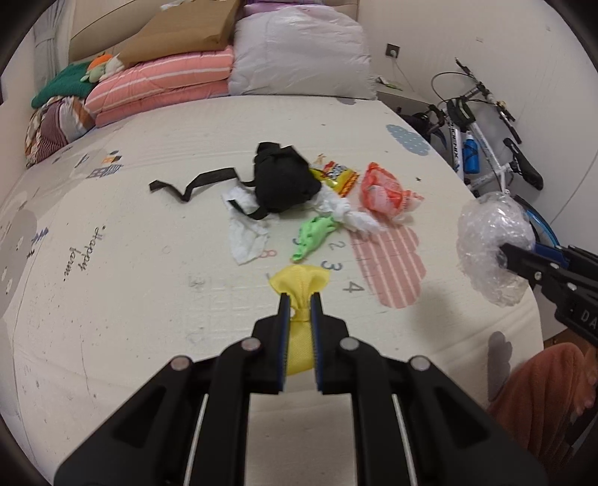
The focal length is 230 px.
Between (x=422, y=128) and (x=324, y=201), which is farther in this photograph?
(x=422, y=128)

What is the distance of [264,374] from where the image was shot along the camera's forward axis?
64 mm

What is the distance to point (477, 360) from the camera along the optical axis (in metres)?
0.195

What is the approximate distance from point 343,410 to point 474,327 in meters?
0.202

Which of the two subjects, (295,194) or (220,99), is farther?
(220,99)

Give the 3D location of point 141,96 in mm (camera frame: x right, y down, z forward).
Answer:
(-548, -502, 522)

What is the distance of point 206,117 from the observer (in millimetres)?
507

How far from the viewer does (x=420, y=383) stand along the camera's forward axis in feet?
0.170

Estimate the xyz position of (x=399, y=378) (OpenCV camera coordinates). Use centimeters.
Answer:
(3.3, 4.6, 6.2)

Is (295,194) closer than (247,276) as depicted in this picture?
No

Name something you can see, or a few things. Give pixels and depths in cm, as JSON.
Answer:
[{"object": "green glove", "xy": [312, 237], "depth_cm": 27.3}, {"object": "strap", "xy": [286, 180], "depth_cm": 27.3}, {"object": "wrap", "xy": [493, 239], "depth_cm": 11.8}, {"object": "orange plastic bag", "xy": [385, 194], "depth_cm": 29.4}, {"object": "pale printed play mat", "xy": [131, 262], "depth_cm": 24.4}, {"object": "yellow ribbon scrap", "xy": [300, 284], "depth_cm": 12.0}]

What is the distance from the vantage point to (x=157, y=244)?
0.266m

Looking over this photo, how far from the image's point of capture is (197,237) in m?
0.280

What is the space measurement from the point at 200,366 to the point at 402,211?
29.4 cm

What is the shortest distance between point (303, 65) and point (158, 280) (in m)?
0.698

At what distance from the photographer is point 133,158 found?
0.387m

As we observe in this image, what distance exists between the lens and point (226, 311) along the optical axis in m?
0.225
